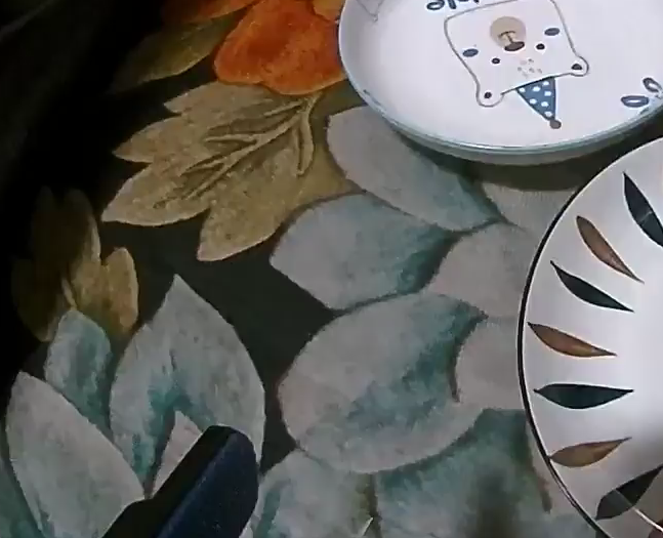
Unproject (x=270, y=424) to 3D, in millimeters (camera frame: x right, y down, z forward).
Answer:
(-29, 67, 270)

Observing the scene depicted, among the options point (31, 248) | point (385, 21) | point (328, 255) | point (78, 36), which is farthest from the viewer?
point (78, 36)

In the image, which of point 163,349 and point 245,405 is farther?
point 163,349

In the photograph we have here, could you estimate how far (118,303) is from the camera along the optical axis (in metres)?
0.323

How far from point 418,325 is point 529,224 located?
0.067 meters

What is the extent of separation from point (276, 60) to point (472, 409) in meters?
0.233

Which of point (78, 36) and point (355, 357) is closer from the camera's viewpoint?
point (355, 357)

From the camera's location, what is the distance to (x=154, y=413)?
29.0 centimetres

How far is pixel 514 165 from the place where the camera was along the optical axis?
0.286 m

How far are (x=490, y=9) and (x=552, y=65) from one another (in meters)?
0.056

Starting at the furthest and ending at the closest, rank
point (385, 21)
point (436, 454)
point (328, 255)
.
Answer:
point (385, 21) → point (328, 255) → point (436, 454)

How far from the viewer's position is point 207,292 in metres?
0.309

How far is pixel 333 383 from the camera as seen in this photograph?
0.883ft

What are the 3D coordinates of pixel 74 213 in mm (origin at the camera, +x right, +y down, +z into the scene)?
(-159, -31, 362)

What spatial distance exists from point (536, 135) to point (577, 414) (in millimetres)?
133

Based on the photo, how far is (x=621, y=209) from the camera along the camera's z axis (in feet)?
0.797

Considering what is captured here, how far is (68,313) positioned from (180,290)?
76mm

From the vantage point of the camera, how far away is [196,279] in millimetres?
315

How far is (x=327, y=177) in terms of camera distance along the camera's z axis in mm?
316

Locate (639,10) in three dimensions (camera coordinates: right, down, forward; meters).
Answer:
(0.160, -0.143, 0.293)

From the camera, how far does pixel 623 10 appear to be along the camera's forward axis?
0.298 metres

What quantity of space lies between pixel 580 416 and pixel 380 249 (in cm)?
11.8

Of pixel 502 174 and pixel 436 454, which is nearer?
pixel 436 454
